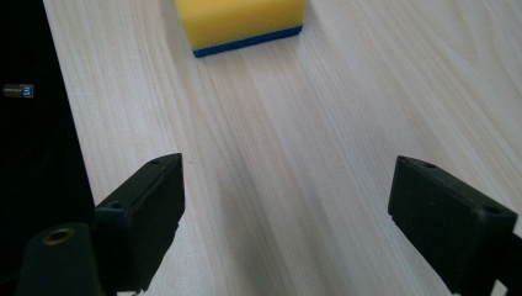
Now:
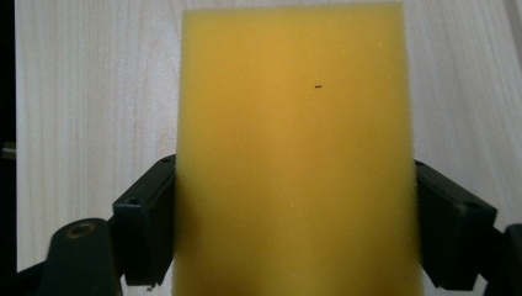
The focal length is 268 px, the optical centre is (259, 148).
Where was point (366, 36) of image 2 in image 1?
out of view
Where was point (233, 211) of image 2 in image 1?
out of view
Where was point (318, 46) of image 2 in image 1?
out of view
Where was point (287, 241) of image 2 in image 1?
out of view
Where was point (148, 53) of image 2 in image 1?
out of view
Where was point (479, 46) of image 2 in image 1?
out of view
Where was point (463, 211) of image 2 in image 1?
on the gripper
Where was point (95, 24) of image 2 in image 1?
out of view
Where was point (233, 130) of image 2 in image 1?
out of view
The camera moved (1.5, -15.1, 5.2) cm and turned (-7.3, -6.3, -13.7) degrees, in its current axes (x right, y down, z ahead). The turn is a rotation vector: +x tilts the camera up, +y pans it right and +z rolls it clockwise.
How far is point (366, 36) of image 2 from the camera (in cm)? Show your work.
Match in image 1: out of view, so can't triangulate
Estimated depth ~ 7.1 cm
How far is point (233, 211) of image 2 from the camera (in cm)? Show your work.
Match in image 1: out of view, so can't triangulate
Estimated depth ~ 6.8 cm
